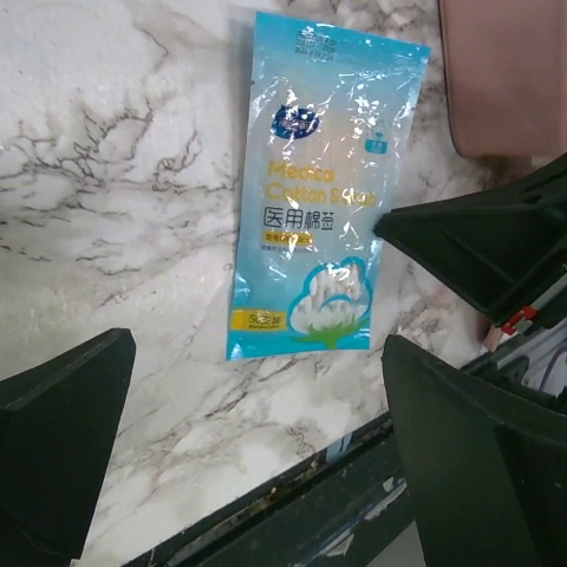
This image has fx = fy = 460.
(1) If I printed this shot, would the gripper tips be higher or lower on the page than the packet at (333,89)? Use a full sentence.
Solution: In the shot, the gripper tips appear lower than the packet at (333,89).
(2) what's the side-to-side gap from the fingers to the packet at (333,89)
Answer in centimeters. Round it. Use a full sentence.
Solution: Measured sideways from the fingers, the position of the packet at (333,89) is 4 cm right.
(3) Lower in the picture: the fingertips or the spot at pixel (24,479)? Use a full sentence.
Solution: The spot at pixel (24,479) is lower in the picture.
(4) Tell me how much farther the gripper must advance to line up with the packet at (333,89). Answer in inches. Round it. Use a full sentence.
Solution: To be level with the packet at (333,89), the gripper must still advance 6 in.
